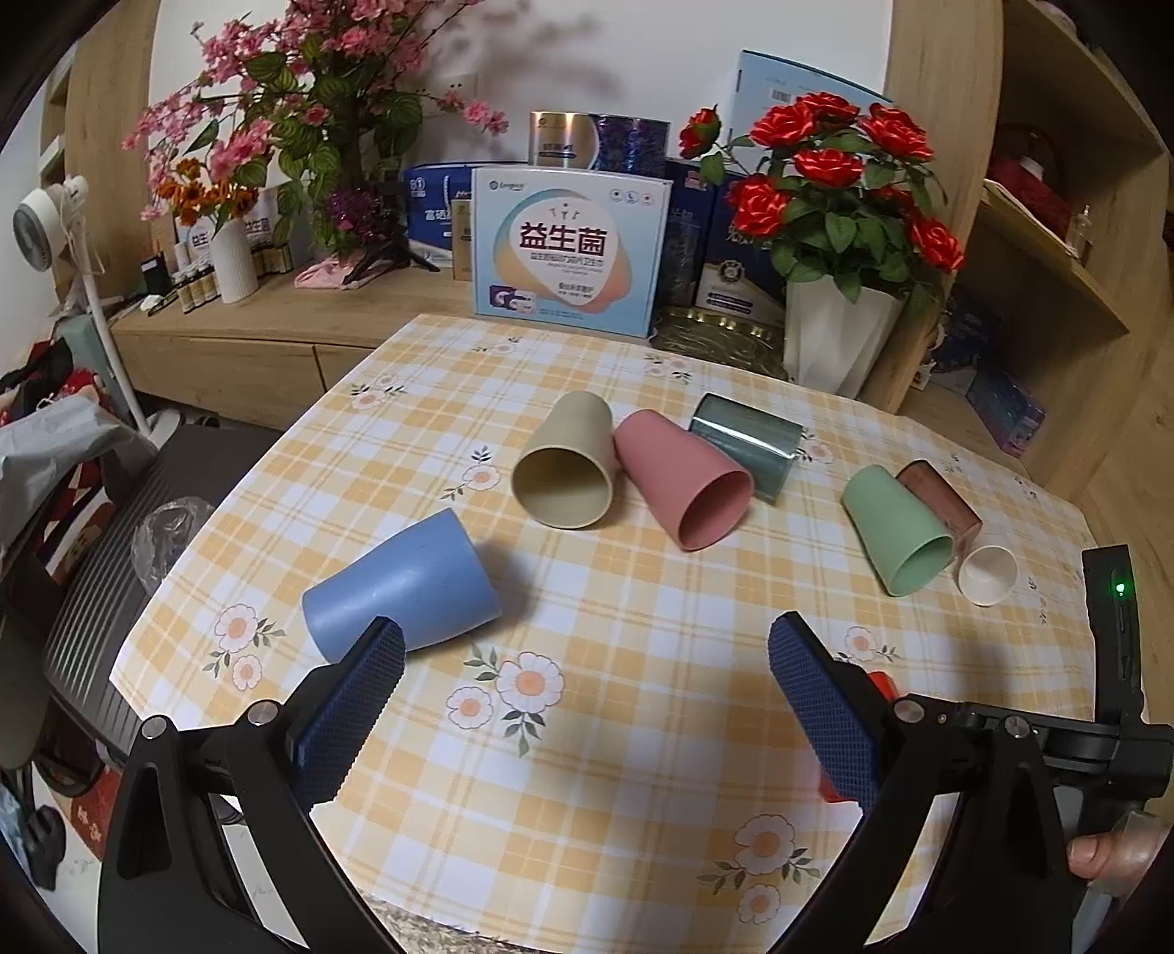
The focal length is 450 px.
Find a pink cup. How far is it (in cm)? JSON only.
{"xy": [698, 478], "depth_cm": 29.3}
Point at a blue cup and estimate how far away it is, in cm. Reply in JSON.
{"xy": [425, 577], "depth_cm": 22.4}
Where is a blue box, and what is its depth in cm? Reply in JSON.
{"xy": [564, 243], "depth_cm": 56.6}
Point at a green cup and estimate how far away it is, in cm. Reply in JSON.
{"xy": [907, 541], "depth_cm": 28.1}
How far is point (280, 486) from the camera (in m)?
0.337
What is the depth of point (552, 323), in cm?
65.8
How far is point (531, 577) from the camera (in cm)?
30.5
